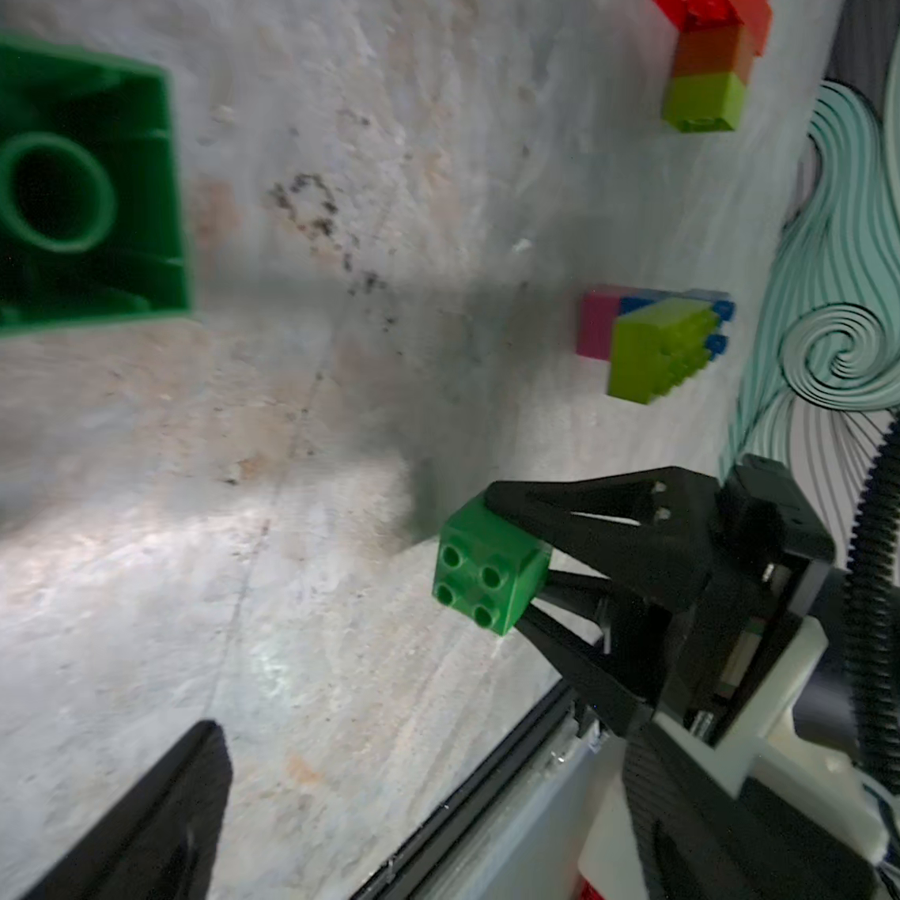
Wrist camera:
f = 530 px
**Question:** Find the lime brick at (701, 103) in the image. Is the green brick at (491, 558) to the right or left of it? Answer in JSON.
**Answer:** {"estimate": "left"}

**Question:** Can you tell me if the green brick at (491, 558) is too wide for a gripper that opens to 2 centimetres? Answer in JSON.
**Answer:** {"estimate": true}

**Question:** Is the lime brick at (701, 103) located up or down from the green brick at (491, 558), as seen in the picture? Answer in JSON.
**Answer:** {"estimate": "up"}

